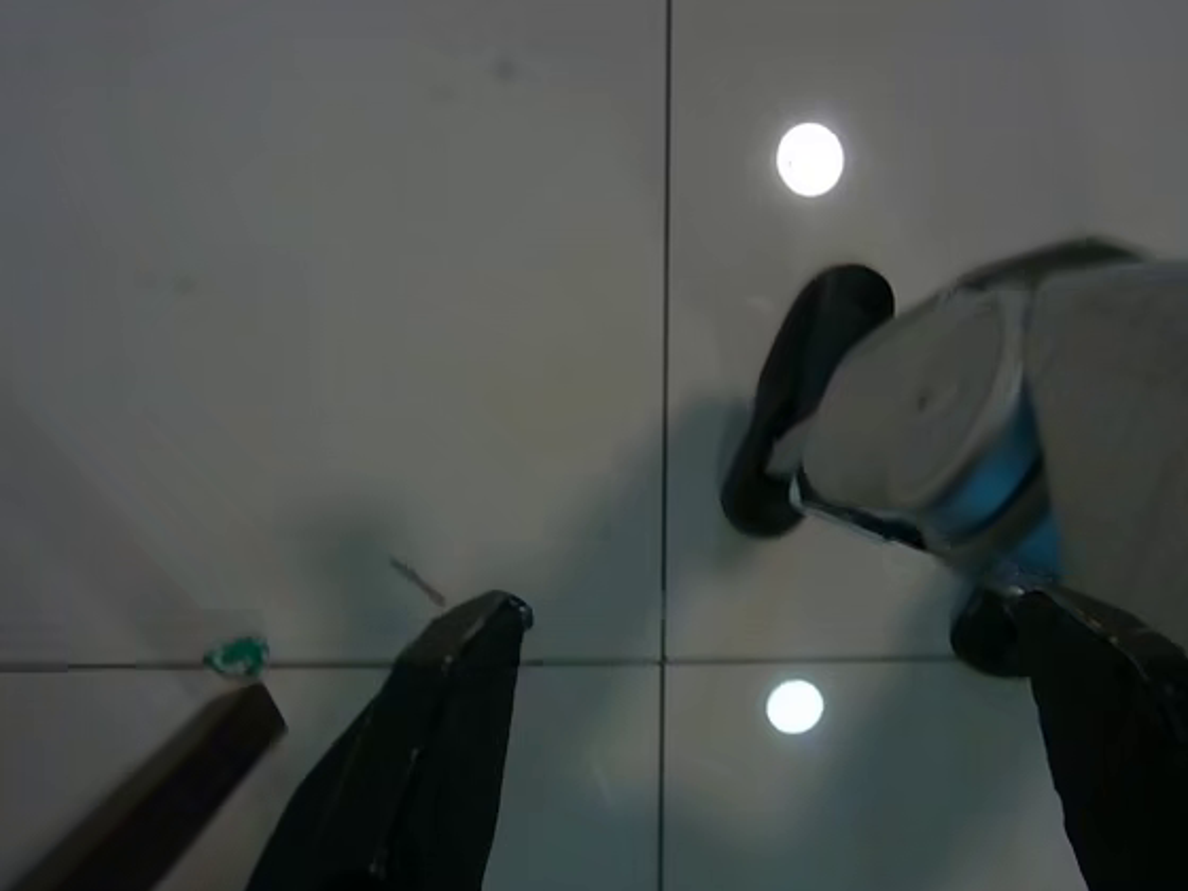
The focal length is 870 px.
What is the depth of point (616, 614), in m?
0.592
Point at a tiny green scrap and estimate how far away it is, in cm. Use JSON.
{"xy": [234, 652], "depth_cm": 57.3}
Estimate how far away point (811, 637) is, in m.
0.613
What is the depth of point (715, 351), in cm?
57.4
